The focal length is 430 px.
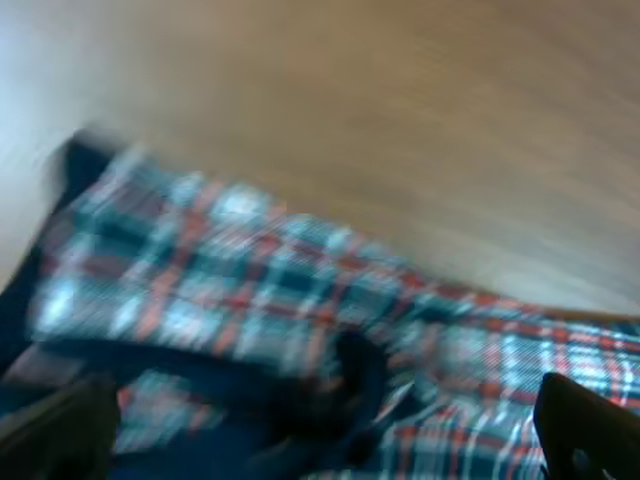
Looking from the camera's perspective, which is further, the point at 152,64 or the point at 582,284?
the point at 582,284

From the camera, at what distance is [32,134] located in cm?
20.5

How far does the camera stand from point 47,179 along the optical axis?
208 millimetres

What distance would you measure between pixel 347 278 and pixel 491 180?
4.57 inches

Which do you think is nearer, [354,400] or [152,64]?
[152,64]

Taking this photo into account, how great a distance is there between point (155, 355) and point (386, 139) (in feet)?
0.580

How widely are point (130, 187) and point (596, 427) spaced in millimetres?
213

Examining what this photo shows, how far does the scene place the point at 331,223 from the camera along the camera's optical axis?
0.826 feet

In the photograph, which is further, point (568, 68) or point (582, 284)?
point (582, 284)

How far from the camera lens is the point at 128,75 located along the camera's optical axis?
0.213 metres

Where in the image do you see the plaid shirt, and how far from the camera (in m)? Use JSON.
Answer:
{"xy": [276, 300], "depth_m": 0.247}

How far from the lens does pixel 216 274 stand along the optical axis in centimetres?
23.6

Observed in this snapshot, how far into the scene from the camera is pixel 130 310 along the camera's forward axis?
0.224 metres

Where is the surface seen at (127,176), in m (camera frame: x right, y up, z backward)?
(-0.096, 0.032, -0.218)

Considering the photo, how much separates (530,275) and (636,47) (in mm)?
183

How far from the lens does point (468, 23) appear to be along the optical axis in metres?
0.263

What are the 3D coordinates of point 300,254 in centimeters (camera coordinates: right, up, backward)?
(-1.1, -0.8, -24.8)

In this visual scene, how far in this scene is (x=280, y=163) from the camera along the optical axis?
24.0 centimetres
